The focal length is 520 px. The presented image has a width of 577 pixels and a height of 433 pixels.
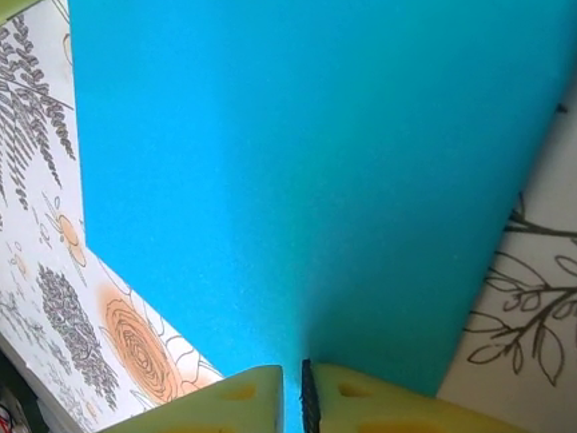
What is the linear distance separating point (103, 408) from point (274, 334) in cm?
15.7

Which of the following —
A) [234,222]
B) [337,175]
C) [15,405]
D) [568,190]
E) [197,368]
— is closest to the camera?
[568,190]

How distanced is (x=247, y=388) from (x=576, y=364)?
0.046 metres

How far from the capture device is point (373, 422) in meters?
0.071

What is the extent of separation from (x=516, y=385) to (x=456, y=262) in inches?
0.68

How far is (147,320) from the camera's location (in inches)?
5.66

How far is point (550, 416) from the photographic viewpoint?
6.3cm

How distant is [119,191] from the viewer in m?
0.120

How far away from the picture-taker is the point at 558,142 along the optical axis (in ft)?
0.160

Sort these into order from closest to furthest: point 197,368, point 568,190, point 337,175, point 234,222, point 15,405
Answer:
point 568,190
point 337,175
point 234,222
point 197,368
point 15,405

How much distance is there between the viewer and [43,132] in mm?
143

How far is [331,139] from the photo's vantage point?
6.8 cm

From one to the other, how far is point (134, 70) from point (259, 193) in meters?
0.035

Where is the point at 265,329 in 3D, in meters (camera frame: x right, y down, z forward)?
(-0.004, 0.021, 0.099)

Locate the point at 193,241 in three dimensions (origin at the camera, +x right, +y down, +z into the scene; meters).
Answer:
(-0.019, 0.005, 0.105)

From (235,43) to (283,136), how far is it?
1.5 cm

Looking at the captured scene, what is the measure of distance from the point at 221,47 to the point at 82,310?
0.457 feet

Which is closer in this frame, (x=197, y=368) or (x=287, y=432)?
(x=287, y=432)

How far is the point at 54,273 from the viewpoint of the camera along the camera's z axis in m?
0.192

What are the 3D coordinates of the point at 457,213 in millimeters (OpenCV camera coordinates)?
(19, 0, 60)

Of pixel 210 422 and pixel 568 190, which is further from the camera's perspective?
pixel 210 422

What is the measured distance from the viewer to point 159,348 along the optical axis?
0.146 m

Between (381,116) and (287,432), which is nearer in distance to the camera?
(381,116)
